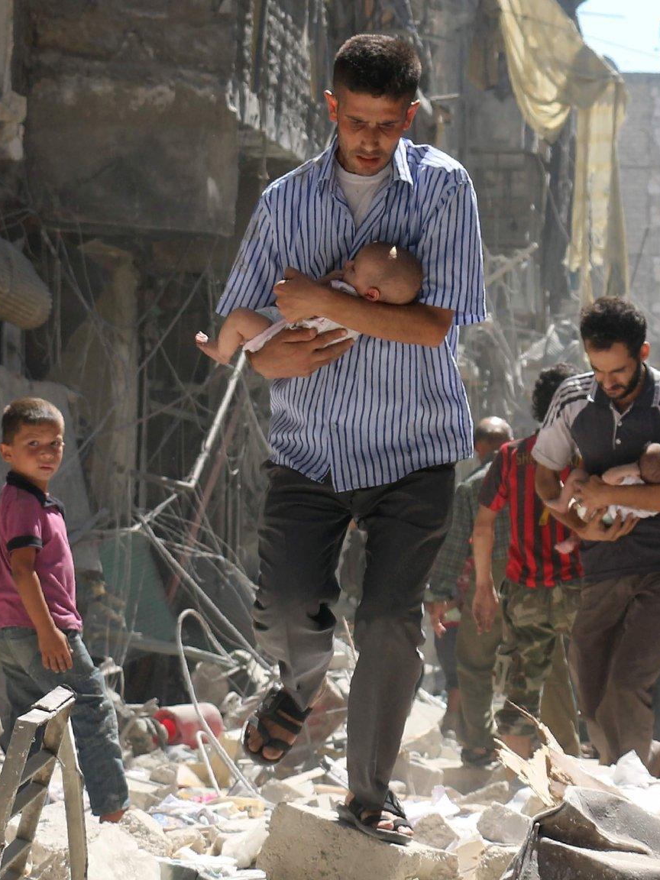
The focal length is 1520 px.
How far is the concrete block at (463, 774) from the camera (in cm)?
735.5
